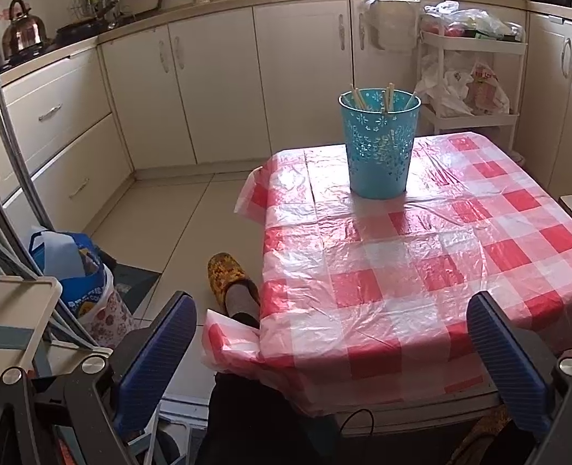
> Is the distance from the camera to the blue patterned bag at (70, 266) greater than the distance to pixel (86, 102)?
no
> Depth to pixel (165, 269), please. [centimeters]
113.7 cm from the camera.
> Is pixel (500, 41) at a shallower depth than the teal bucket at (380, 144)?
no
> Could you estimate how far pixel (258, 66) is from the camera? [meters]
Pixel (258, 66) sits about 1.238 m away.
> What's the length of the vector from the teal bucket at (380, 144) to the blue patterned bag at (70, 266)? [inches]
Estimated: 27.8 in.
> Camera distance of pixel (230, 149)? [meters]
Close to 1.502 m.
